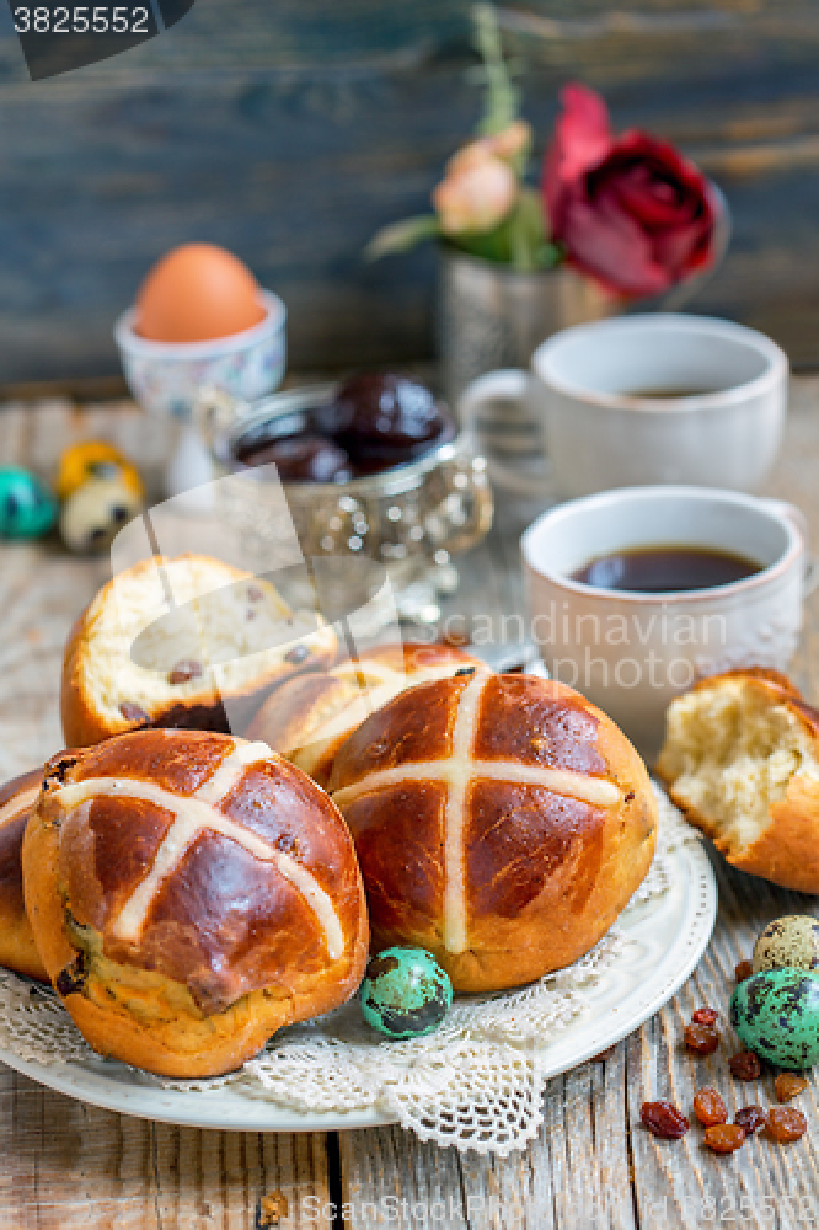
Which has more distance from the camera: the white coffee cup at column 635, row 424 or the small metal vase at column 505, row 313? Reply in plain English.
My answer is the small metal vase.
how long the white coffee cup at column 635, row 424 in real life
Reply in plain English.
Best guess, 10.8cm.
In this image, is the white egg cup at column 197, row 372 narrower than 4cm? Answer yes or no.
No
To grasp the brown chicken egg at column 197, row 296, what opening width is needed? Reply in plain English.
roughly 4.6cm
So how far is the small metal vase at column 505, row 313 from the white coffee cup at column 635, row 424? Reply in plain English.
Close to 12.1cm.
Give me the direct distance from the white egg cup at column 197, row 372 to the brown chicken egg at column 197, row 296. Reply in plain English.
About 3.0cm apart.
